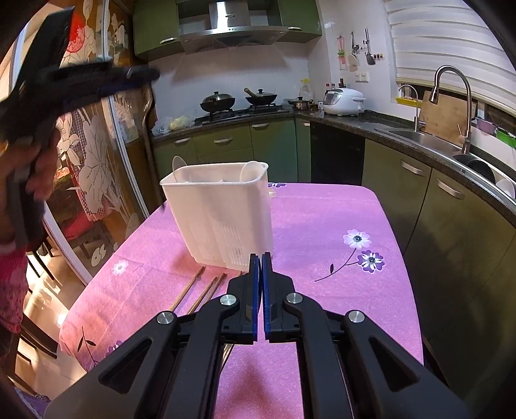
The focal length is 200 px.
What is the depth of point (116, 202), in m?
0.893
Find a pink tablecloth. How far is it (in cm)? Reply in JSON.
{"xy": [322, 219], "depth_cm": 39.1}
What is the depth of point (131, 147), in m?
1.183
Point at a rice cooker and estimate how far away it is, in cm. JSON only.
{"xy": [343, 102], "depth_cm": 112.4}
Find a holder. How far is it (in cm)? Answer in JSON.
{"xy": [223, 213], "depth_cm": 24.1}
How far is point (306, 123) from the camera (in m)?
1.377
